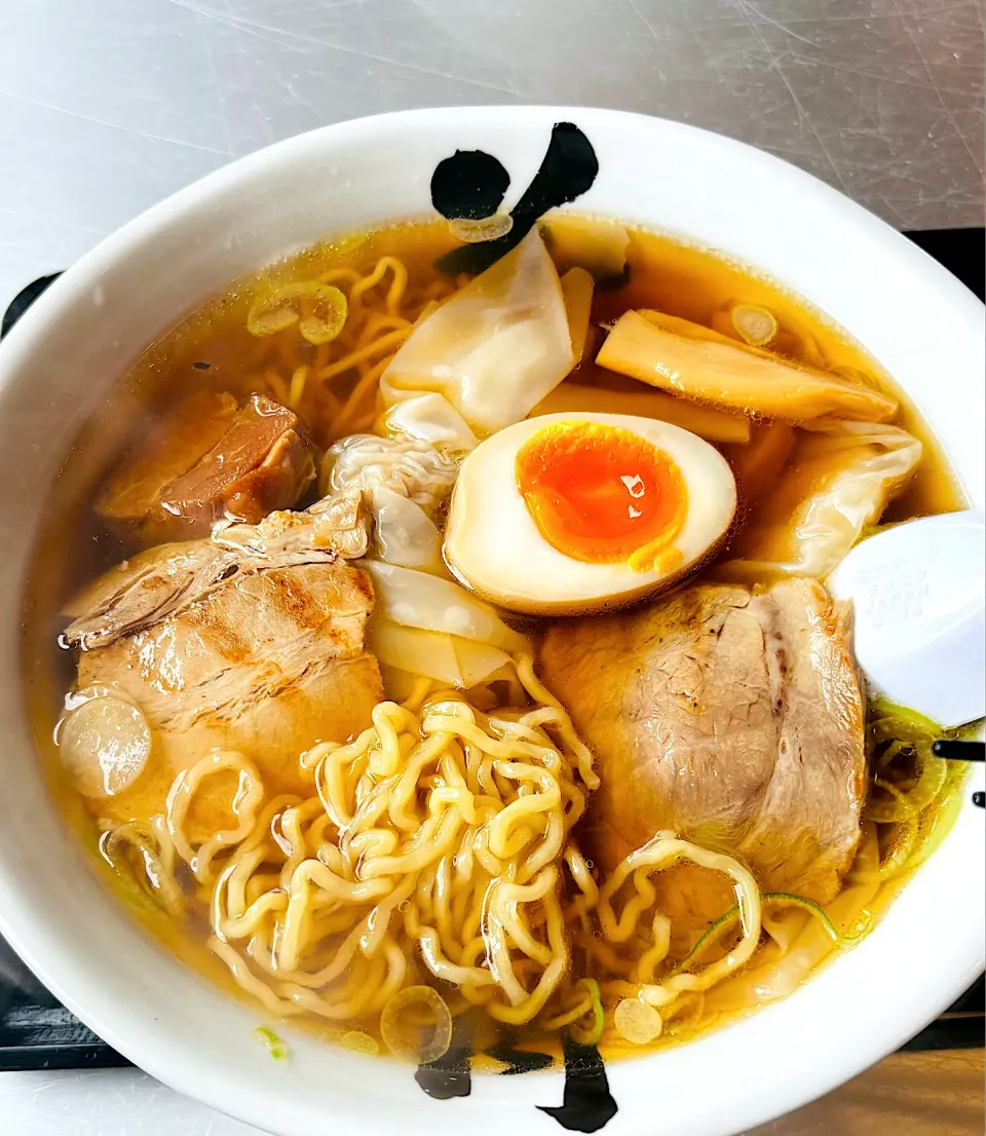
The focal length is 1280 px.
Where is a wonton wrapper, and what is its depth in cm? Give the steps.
Location: (482, 353)
Edge pixels: (405, 432), (557, 274)
Size in the image = sqrt((557 - 405)^2 + (432 - 274)^2) = 219 px
Actual size: about 4.4 cm
Distance = focal length * actual size / size in the image = 1280 * 4.4 / 219 = 25.7 cm
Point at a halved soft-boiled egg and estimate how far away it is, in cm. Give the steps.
Location: (585, 512)
Edge pixels: (447, 536), (735, 484)
Size in the image = sqrt((735 - 447)^2 + (536 - 484)^2) = 293 px
Actual size: about 5.5 cm
Distance = focal length * actual size / size in the image = 1280 * 5.5 / 293 = 24.0 cm
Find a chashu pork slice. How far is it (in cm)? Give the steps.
Location: (722, 727)
Edge pixels: (572, 620), (859, 827)
Size in the image = sqrt((859 - 572)^2 + (827 - 620)^2) = 354 px
Actual size: about 6.2 cm
Distance = focal length * actual size / size in the image = 1280 * 6.2 / 354 = 22.4 cm
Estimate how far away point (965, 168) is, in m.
0.295
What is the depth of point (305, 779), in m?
0.230
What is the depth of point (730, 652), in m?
0.228
